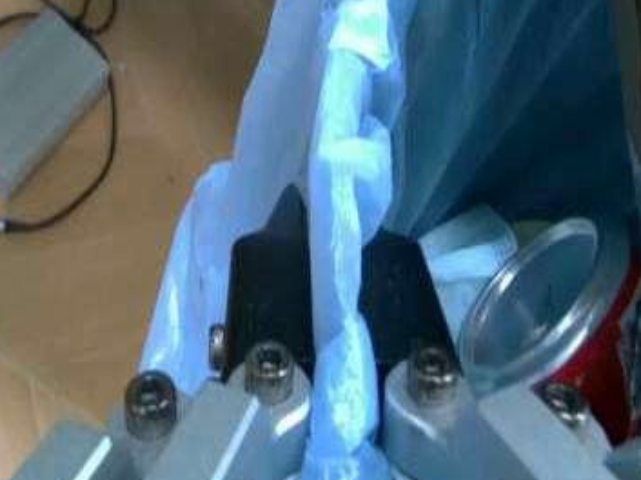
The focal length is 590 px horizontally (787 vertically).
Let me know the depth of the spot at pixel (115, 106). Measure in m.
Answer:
about 1.013 meters
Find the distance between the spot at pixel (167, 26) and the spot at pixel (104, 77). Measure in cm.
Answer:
about 20.7 centimeters
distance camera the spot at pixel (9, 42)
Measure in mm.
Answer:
about 957 millimeters
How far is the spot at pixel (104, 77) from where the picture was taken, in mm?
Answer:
about 978 millimeters
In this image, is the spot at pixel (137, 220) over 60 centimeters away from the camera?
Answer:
yes
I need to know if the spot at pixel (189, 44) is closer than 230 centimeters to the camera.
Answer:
yes
